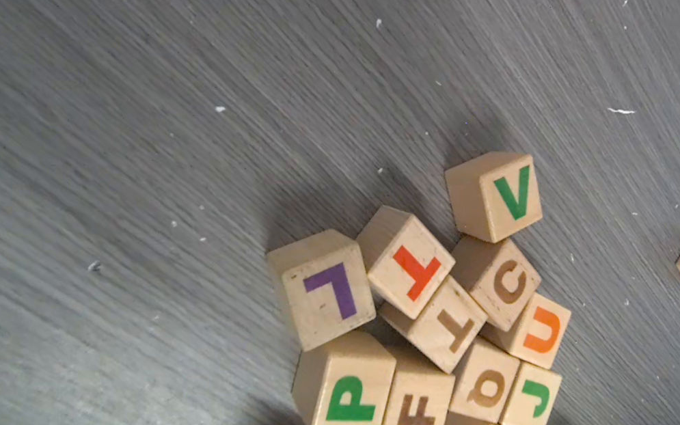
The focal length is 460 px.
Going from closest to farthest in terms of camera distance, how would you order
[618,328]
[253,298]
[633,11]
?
[253,298]
[633,11]
[618,328]

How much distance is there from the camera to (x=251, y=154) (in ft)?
0.586

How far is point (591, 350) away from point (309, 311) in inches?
7.79

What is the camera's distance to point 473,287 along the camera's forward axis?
0.189 meters

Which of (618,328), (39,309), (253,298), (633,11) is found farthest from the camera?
(618,328)

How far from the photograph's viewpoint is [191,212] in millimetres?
174

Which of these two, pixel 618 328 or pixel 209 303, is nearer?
pixel 209 303

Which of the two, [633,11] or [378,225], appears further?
[633,11]

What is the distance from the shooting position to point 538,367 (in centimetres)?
20.9

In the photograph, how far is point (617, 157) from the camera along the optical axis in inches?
10.00

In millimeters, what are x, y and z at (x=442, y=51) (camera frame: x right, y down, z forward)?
(47, -68, 203)

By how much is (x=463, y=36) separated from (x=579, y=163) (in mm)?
99

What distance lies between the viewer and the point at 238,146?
17.7cm

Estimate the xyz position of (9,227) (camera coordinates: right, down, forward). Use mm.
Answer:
(-102, 5, 156)

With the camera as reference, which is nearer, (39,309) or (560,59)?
(39,309)

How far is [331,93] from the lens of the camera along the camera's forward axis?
18.7 cm

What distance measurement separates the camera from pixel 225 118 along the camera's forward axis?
17.4 cm

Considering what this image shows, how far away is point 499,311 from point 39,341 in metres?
0.170

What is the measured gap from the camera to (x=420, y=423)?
7.29 inches

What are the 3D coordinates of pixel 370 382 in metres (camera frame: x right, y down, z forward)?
(0.013, 0.060, 0.174)

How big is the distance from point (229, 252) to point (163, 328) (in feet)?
0.111

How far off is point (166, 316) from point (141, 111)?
6.8 cm

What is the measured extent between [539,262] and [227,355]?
0.539ft
